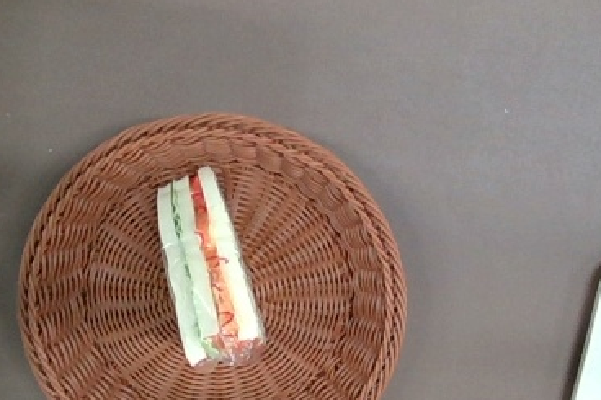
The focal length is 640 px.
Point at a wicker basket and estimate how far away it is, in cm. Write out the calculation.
Location: (100, 376)
Opposite edges: (20, 301), (405, 301)
Apparent span = 405 - 20 = 385 px
Real span ~ 28.9 cm
Depth = focal length * real span / apparent span = 640 * 28.9 / 385 = 48.0 cm
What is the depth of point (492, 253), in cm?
54.0
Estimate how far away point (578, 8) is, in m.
0.511
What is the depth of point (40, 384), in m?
0.535
